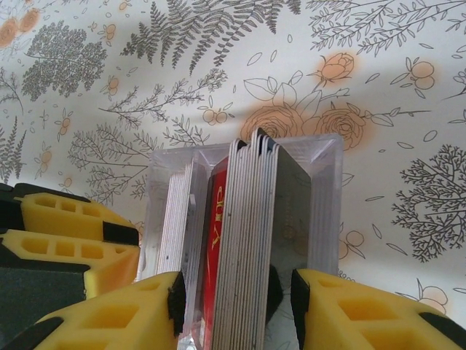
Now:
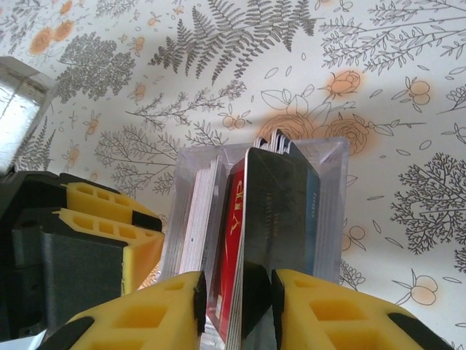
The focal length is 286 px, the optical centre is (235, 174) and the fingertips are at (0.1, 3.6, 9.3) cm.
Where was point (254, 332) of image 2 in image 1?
out of view
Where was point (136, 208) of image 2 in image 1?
[108, 218]
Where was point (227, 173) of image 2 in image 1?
[208, 176]
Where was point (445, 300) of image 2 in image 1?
[457, 314]
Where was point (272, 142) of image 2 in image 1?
[253, 145]
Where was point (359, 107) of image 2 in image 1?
[353, 94]
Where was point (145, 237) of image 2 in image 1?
[114, 254]
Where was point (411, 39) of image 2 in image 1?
[412, 13]
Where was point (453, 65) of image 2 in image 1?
[461, 42]
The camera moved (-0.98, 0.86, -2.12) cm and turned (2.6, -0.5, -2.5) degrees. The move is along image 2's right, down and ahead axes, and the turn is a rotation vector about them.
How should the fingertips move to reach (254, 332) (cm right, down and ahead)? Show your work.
Same point in image 1: out of view, so can't triangulate
Depth ≈ 9.2 cm
Right of the camera = (x − centre x) × depth / focal length = (254 − 235) × 9.2 / 286 = 0.6 cm
Down from the camera = (y − centre y) × depth / focal length = (332 − 174) × 9.2 / 286 = 5.1 cm
From the fingertips = (right, down, depth) − fingertips = (0.6, 5.1, 9.2) − (0.1, 3.6, 9.3) = (0.5, 1.5, -0.1) cm
Between the fingers? maybe
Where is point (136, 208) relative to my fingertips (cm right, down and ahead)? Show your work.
Same point in image 1: (108, 218)
Lens distortion: small
Corrected for the turn = (108, 218) rotated by (-2.6, 0.5, 2.5) degrees = (108, 226)
Parallax in x = 108 − 136 = -28 px
Pixels from centre = 108 − 235 = -127 px
Depth = (focal length × move right − pixels from centre × move ahead) / parallax = (286 × (-0.98) − (-127) × (-2.12)) / (-28) = (-280.28 − 269.24) / (-28) = -549.52 / (-28) = 19.6 cm
Right of the camera = (x − centre x) × depth / focal length = (136 − 235) × 19.6 / 286 = -6.8 cm
Down from the camera = (y − centre y) × depth / focal length = (208 − 174) × 19.6 / 286 = 2.3 cm
From the fingertips = (right, down, depth) − fingertips = (-6.8, 2.3, 19.6) − (0.1, 3.6, 9.3) = (-6.9, -1.3, 10.3) cm
Between the fingers? no
